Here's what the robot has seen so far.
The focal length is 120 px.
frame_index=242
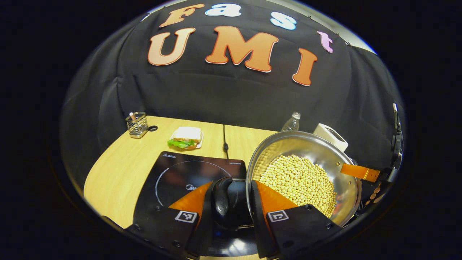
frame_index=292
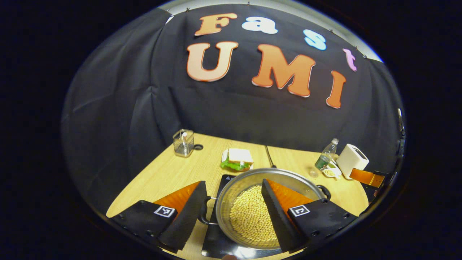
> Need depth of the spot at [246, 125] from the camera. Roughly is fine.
72 centimeters
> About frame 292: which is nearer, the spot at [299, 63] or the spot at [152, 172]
the spot at [152, 172]
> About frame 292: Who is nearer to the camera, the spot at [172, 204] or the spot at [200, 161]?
the spot at [172, 204]
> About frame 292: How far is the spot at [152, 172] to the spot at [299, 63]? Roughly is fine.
94 centimeters
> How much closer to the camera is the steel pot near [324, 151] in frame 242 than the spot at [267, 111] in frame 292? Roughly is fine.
44 centimeters
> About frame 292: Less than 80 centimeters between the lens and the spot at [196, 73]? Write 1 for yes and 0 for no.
1
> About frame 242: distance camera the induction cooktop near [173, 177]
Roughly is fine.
25 centimeters
